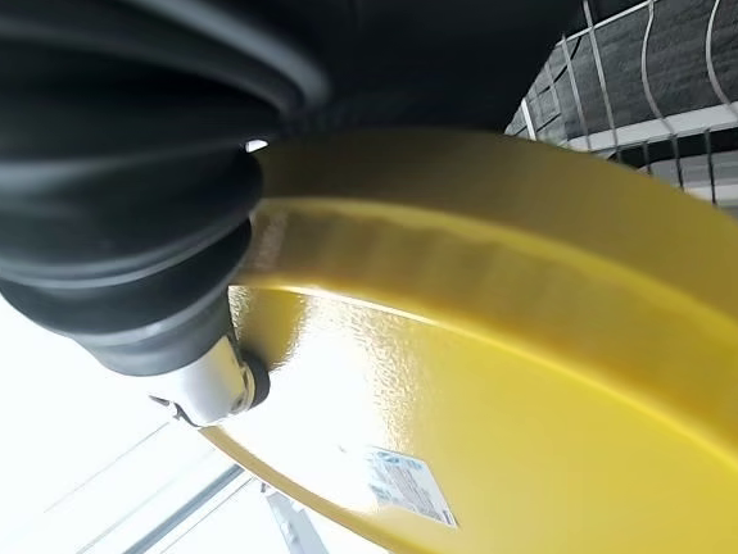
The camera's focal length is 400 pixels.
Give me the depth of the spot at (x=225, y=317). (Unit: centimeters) 8.7 cm.
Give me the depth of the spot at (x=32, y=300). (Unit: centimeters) 6.2 cm.
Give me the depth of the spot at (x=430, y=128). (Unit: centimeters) 8.6 cm.
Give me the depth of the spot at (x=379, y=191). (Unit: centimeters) 7.6 cm.
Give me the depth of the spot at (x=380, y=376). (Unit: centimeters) 14.1 cm.
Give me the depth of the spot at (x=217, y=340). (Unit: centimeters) 9.0 cm.
